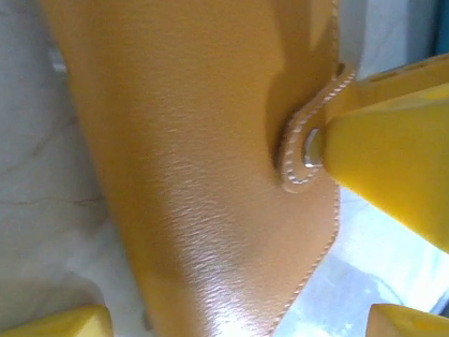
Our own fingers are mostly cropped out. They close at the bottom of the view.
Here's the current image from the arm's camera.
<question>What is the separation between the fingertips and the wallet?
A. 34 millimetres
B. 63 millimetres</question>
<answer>B</answer>
